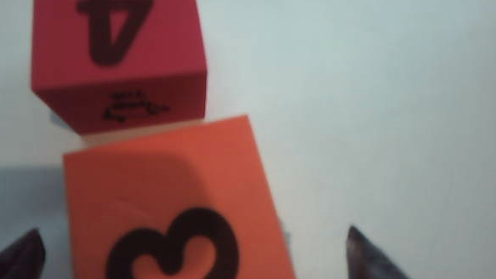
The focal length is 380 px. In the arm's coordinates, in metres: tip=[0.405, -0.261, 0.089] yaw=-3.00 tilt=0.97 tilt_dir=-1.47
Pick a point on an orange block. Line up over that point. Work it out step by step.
Orange block: pixel (171, 209)
Where the gripper would land: (193, 242)
Gap right in the picture ≈ -0.006 m
Gap up in the picture ≈ 0.007 m
Picture right, in the arm's axes = (cos(yaw), sin(yaw)) = (cos(-3.00), sin(-3.00)) = (-0.990, -0.141)
Picture up, in the arm's axes = (-sin(yaw), cos(yaw)) = (0.141, -0.990)
Move = gap right * picture right + gap up * picture up = -0.006 * (-0.990, -0.141) + 0.007 * (0.141, -0.990) = (0.007, -0.006) m
New position = tip + move = (0.405, -0.261) + (0.007, -0.006) = (0.412, -0.267) m
Length of the move = sqrt(0.007^2 + (-0.006)^2) = 0.009 m
Already lined up (within 0.02 m)? 0.009 < 0.02, so yes
